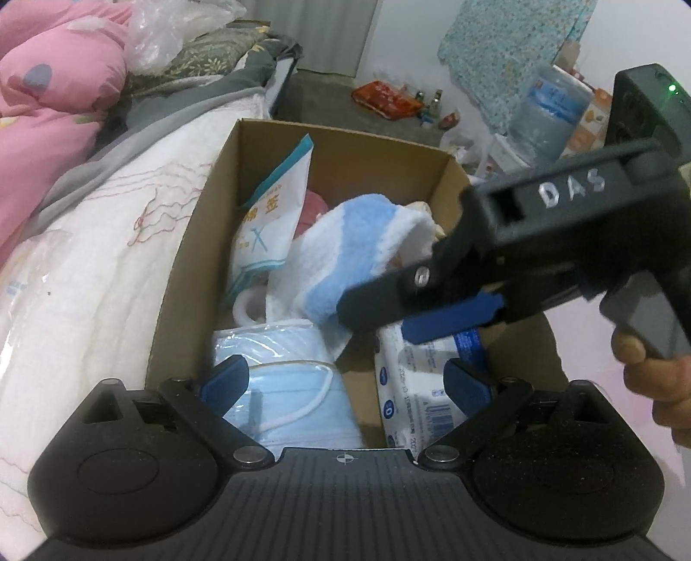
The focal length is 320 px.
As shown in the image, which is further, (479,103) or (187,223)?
(479,103)

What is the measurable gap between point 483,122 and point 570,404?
1959mm

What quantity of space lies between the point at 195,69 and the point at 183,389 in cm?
56.9

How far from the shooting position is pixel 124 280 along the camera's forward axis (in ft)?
0.54

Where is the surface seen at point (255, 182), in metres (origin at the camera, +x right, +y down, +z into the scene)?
(-0.091, -0.101, 0.303)

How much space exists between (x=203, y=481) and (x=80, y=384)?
13.0 cm

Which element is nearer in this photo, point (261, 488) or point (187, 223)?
point (261, 488)

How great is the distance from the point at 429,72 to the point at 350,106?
2.796ft

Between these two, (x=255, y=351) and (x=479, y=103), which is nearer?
(x=255, y=351)

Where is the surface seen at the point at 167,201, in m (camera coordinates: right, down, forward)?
(-0.139, -0.064, 0.218)

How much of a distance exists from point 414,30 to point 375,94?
0.77 metres

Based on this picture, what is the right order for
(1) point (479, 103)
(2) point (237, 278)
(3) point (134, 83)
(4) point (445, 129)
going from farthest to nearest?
(4) point (445, 129)
(1) point (479, 103)
(3) point (134, 83)
(2) point (237, 278)

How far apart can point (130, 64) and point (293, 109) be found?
4.731ft

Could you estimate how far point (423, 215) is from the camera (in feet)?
0.73

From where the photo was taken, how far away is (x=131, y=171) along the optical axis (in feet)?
0.80

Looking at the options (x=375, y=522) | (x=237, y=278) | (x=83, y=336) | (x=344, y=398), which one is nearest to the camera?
(x=375, y=522)

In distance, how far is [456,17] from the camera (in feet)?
5.48

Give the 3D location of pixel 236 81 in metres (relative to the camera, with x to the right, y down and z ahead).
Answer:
(-0.176, -0.322, 0.420)

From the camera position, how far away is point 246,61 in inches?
20.03

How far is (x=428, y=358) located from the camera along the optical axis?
0.20 metres

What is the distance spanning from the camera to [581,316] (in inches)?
14.27

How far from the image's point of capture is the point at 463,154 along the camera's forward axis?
1.55 meters

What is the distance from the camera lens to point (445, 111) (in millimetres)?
1959
